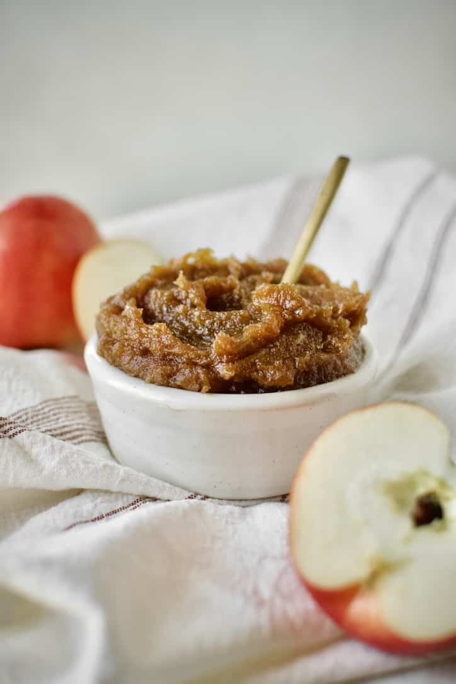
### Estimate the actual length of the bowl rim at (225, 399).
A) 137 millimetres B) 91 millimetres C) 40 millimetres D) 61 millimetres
B) 91 millimetres

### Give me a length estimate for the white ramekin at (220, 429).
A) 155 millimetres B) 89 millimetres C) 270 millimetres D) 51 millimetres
B) 89 millimetres

